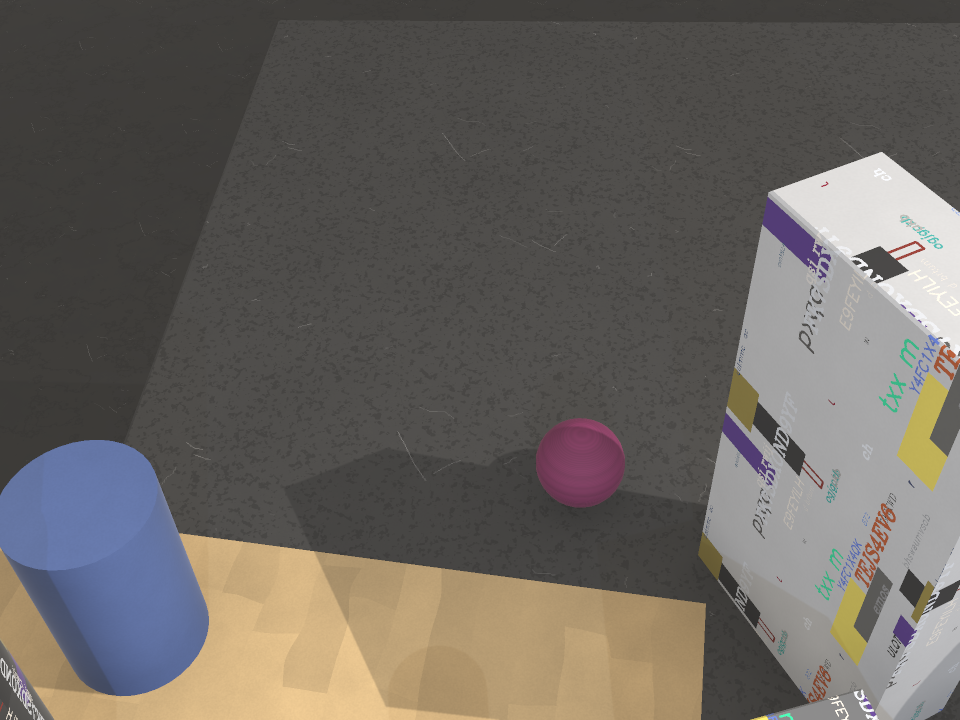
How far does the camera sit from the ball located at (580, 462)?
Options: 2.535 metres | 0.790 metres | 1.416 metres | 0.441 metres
0.441 metres
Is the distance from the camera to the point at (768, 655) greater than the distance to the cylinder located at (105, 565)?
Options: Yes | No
Yes
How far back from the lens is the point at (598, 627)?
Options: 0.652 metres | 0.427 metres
0.427 metres
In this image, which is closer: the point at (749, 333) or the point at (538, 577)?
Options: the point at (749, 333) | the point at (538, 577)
the point at (749, 333)
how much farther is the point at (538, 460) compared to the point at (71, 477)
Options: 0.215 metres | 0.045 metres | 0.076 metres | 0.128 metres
0.076 metres
